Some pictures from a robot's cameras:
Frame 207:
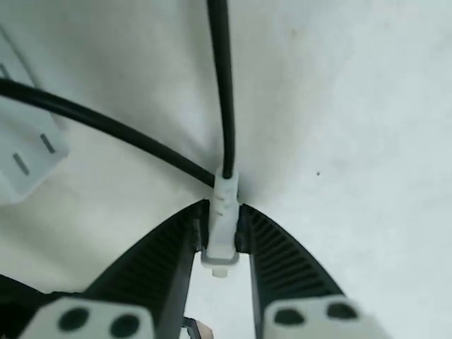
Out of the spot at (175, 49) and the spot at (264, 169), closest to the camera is the spot at (175, 49).
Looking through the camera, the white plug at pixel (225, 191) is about 4.6 inches away.
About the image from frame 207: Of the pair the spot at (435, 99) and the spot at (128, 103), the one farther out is the spot at (128, 103).
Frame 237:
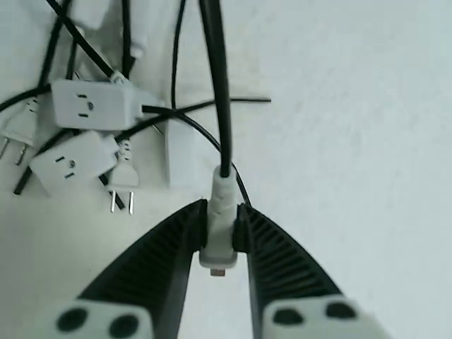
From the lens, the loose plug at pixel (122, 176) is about 9.6 inches away.
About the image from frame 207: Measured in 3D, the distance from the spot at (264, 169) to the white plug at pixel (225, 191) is 0.7 inches.
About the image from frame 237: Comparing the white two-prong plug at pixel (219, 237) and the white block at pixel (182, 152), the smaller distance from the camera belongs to the white two-prong plug.
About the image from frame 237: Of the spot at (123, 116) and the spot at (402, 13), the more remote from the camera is the spot at (402, 13).
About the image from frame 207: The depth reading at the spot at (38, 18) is 3.7 inches.
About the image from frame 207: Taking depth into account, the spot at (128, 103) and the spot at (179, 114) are 0.7 inches apart.
